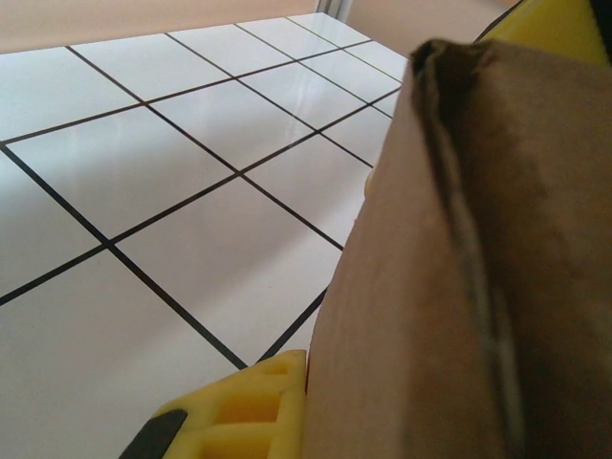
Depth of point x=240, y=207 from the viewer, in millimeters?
240mm
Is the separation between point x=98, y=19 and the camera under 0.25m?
no
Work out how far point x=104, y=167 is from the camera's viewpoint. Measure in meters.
0.231m
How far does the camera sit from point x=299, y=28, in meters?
0.500m
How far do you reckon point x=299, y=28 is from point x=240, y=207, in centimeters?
36.7cm
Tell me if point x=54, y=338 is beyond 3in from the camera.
yes
